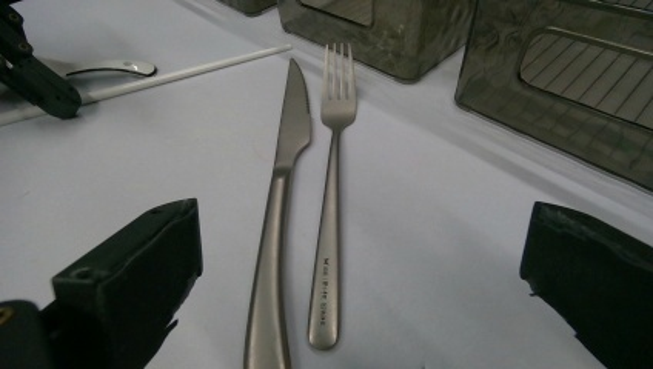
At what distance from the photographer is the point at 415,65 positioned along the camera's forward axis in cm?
22.8

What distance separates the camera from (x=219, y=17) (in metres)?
0.342

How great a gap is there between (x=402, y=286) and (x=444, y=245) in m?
0.029

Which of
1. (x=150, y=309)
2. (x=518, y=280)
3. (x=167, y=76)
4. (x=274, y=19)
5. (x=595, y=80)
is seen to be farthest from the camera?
(x=274, y=19)

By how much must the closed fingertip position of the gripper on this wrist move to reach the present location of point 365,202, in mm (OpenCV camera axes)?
(12, 3, 64)

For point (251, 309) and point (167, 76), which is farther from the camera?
point (167, 76)

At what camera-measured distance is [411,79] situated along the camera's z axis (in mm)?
234

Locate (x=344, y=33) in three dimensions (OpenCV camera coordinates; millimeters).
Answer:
(14, -113, 250)

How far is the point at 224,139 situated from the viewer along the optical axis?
22.1cm

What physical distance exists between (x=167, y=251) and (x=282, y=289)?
0.285 feet

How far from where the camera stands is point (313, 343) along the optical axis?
134 mm

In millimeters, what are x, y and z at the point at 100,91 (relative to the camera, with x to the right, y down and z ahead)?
(-186, -77, 275)

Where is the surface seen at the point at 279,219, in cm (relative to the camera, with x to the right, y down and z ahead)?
(-2.4, 1.8, 17.3)

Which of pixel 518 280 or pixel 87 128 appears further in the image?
pixel 87 128

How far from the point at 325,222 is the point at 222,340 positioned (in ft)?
0.231

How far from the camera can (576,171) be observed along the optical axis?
6.85 inches

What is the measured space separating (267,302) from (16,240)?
15.5cm

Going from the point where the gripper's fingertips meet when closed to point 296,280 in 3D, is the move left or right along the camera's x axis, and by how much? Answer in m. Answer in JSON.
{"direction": "left", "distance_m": 0.022}

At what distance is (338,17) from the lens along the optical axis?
24.5 centimetres

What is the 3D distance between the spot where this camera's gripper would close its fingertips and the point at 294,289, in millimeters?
60

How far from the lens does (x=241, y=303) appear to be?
0.489 feet

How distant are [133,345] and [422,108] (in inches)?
7.96

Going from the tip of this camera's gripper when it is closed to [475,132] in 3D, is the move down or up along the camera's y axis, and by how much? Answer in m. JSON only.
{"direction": "up", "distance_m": 0.037}

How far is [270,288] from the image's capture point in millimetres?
150

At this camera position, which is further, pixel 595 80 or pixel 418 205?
pixel 595 80

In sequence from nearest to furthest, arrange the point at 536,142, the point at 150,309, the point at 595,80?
the point at 150,309, the point at 536,142, the point at 595,80

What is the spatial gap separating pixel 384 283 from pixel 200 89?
20.5cm
